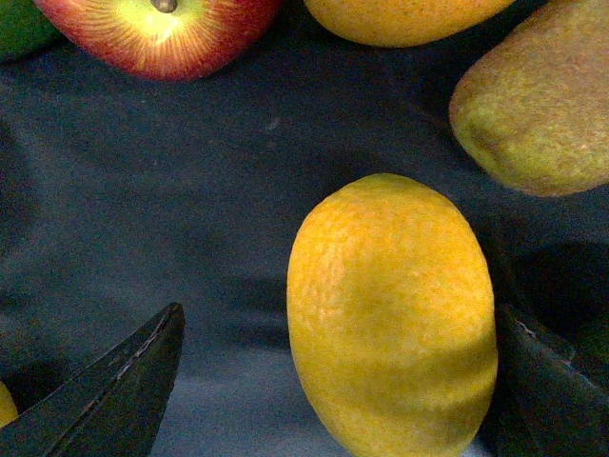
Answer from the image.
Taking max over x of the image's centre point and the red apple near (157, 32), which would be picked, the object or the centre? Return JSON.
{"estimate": "the centre"}
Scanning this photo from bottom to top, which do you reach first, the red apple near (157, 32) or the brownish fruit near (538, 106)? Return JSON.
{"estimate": "the brownish fruit"}
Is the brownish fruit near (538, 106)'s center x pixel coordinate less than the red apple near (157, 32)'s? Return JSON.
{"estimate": "no"}
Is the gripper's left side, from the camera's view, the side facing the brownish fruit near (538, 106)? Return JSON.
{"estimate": "no"}
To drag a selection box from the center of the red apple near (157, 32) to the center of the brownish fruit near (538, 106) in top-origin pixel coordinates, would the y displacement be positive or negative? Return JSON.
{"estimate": "positive"}
